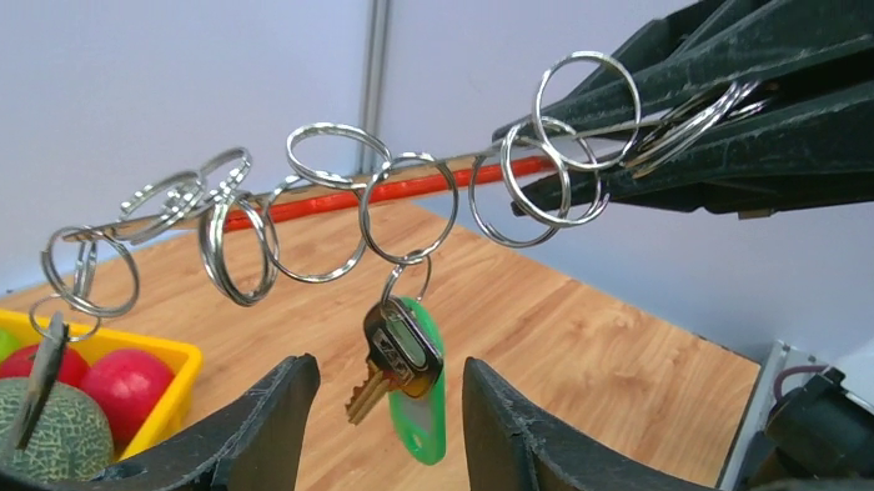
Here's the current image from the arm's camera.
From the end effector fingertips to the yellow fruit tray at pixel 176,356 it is 39.1 centimetres.
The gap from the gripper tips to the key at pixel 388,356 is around 1.6 centimetres.
